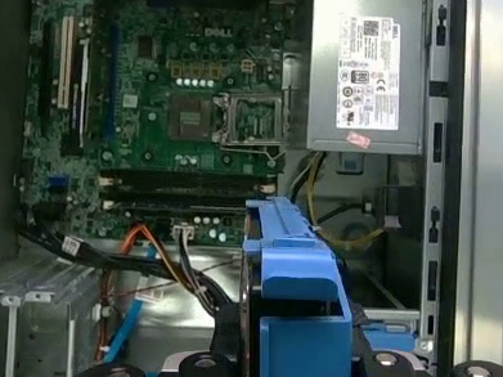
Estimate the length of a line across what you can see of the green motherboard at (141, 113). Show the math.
Actual span: about 24.6 cm
Edge pixels: (26, 105), (284, 123)
Span in pixels = sqrt((284 - 26)^2 + (123 - 105)^2) = 259 px
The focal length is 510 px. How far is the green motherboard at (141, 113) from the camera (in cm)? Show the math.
Distance = focal length * actual span / span in pixels = 510 * 24.6 / 259 = 48.4 cm
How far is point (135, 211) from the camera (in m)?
0.48
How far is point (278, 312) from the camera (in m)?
0.12
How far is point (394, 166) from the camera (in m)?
0.48
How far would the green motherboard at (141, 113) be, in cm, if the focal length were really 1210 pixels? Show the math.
Distance = focal length * actual span / span in pixels = 1210 * 24.6 / 259 = 114.9 cm
